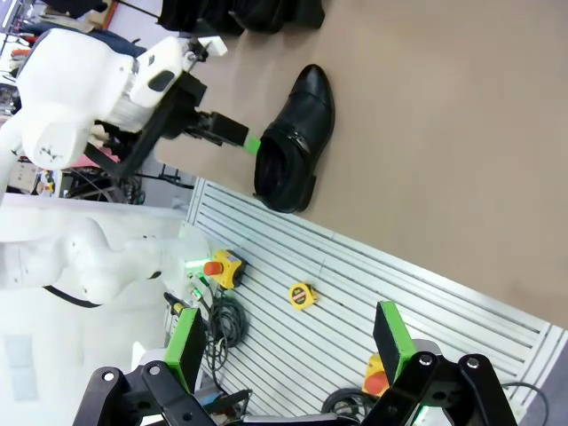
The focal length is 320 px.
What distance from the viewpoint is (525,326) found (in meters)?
0.428

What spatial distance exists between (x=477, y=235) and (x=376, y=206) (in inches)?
6.47

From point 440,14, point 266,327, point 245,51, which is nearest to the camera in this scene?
point 440,14

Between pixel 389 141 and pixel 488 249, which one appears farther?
pixel 389 141

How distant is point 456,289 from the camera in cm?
51.9

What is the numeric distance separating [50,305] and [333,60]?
1.924m

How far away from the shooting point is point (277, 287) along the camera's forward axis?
2.571 ft

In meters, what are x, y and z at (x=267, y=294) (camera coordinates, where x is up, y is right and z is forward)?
(-0.188, -0.039, 0.801)

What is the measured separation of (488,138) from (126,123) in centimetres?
48.7

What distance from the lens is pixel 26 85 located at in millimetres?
254

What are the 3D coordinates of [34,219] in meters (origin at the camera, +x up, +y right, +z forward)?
(0.002, -1.352, 1.378)

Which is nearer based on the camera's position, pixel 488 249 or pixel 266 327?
pixel 488 249

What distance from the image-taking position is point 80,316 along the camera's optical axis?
5.448ft

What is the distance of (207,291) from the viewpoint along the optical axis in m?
0.894

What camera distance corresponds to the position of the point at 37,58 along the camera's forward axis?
0.241 metres

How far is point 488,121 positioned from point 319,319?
0.531m

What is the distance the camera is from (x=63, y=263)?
0.622 meters

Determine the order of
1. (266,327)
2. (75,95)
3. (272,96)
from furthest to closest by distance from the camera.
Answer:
(266,327) → (272,96) → (75,95)

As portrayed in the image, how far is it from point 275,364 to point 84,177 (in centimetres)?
319.3

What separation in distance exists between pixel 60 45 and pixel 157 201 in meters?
2.502

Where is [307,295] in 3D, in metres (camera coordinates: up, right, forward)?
(-0.166, 0.054, 0.698)

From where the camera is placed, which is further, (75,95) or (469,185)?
(469,185)

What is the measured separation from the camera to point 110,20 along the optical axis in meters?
4.517
